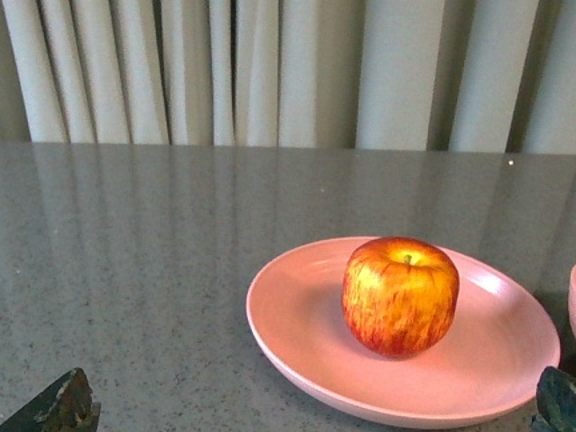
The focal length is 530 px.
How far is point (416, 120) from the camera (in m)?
0.704
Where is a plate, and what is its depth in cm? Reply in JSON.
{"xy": [478, 375], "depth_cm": 32.1}
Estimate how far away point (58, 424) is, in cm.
8.2
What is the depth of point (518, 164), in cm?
68.9
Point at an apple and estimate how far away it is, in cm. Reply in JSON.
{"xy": [400, 282], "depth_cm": 30.1}
